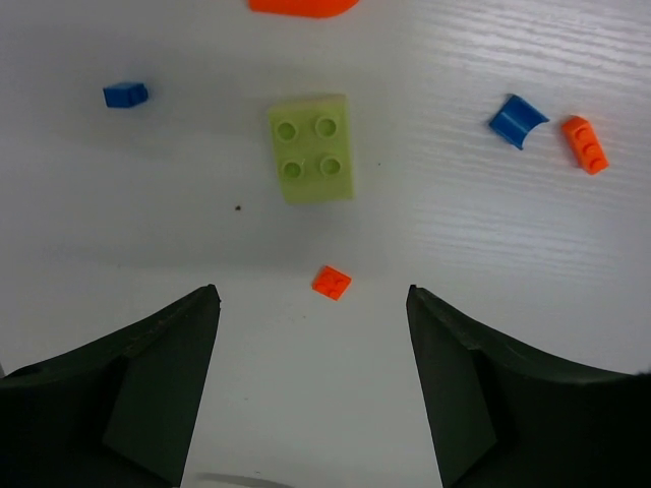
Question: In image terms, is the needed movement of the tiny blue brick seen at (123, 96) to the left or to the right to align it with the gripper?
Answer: Right.

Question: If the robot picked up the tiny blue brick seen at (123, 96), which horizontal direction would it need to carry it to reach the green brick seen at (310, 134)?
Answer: Right.

